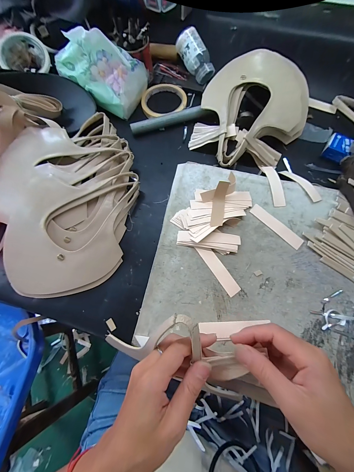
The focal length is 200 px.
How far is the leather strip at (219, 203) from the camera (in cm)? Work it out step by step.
Edge pixels: (222, 181), (215, 226)
True span ≈ 7.0 cm
Span in the image = √((222 - 215)² + (226 - 181)²) = 46 px
Depth = focal length · true span / span in the image = 200 · 7.0 / 46 = 30.4 cm
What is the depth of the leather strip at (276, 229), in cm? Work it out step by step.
Edge pixels: (252, 206), (301, 246)
True span ≈ 9.6 cm
Span in the image = √((301 - 252)² + (246 - 206)²) = 63 px
Depth = focal length · true span / span in the image = 200 · 9.6 / 63 = 30.5 cm
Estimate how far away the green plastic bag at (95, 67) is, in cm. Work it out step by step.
Edge pixels: (62, 32), (143, 93)
True span ≈ 19.1 cm
Span in the image = √((143 - 62)² + (93 - 32)²) = 101 px
Depth = focal length · true span / span in the image = 200 · 19.1 / 101 = 37.8 cm
